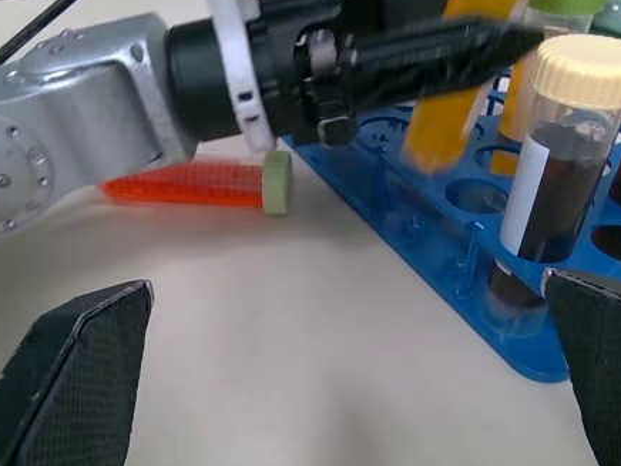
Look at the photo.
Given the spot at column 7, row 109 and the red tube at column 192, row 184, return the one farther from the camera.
red tube at column 192, row 184

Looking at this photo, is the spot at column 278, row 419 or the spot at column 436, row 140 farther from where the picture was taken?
spot at column 436, row 140

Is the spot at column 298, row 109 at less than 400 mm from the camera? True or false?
True

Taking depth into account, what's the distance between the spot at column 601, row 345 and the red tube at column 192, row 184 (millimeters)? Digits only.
250

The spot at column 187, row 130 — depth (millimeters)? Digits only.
226

